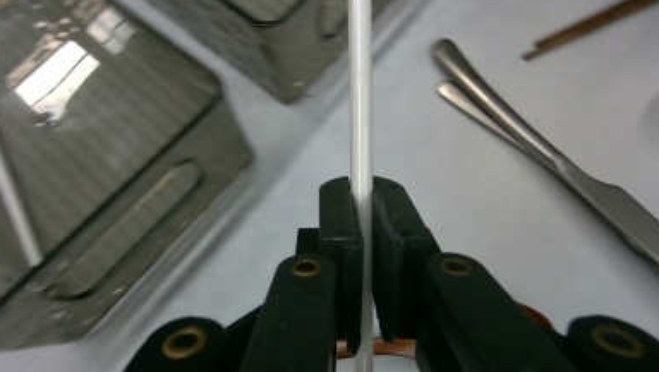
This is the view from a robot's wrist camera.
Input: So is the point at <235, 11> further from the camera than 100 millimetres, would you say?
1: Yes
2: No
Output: 1
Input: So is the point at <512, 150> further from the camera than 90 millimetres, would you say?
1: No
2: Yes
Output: 2
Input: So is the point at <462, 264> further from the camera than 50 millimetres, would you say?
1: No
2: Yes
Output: 2
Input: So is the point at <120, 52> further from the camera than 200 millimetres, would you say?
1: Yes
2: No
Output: 1
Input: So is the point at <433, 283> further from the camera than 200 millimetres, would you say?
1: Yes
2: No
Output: 2
